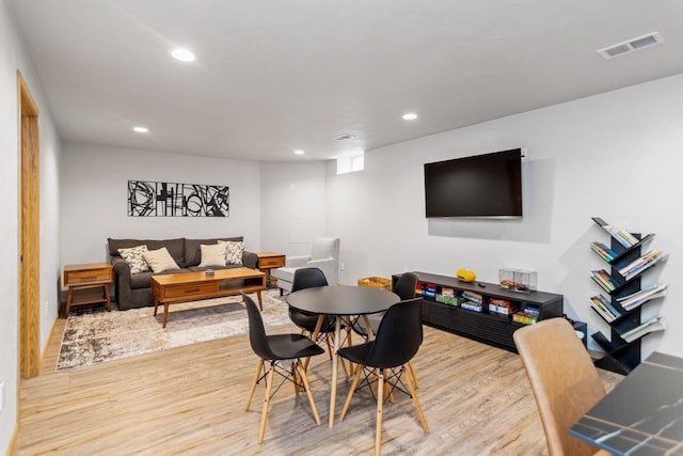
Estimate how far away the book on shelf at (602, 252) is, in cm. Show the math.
Opposite edges: (592, 241), (614, 260)
Actual size ≈ 26.1 cm
Size in pixels = √((614 − 592)² + (260 − 241)²) = 29 px
Focal length ≈ 360 px
Distance from the camera = focal length × actual size / size in pixels = 360 × 26.1 / 29 = 324.0 cm
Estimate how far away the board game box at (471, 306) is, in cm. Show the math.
Opposite edges: (460, 304), (482, 308)
Actual size ≈ 25.0 cm
Size in pixels = √((482 − 460)² + (308 − 304)²) = 22 px
Distance from the camera = focal length × actual size / size in pixels = 360 × 25.0 / 22 = 409.1 cm
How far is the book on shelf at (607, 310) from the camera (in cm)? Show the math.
Opposite edges: (593, 296), (616, 320)
Actual size ≈ 30.5 cm
Size in pixels = √((616 − 593)² + (320 − 296)²) = 33 px
Distance from the camera = focal length × actual size / size in pixels = 360 × 30.5 / 33 = 332.7 cm
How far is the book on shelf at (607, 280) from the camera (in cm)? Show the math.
Opposite edges: (593, 270), (615, 290)
Actual size ≈ 26.7 cm
Size in pixels = √((615 − 593)² + (290 − 270)²) = 30 px
Distance from the camera = focal length × actual size / size in pixels = 360 × 26.7 / 30 = 320.4 cm
